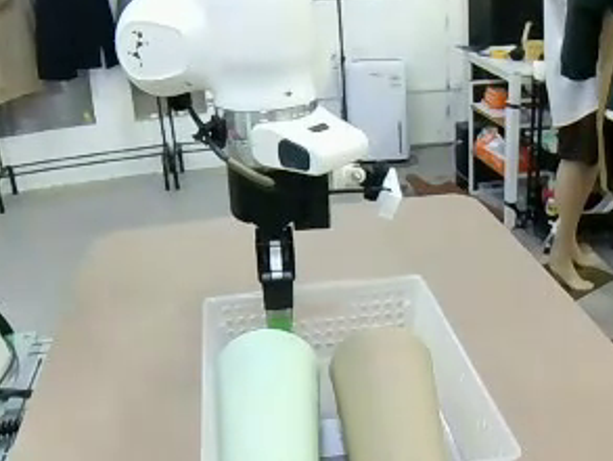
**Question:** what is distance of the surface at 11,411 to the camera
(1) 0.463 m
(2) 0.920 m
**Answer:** 2

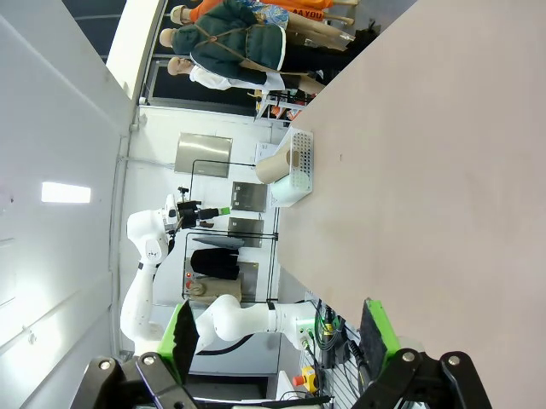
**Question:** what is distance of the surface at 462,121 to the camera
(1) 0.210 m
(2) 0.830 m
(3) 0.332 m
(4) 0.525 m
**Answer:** 3

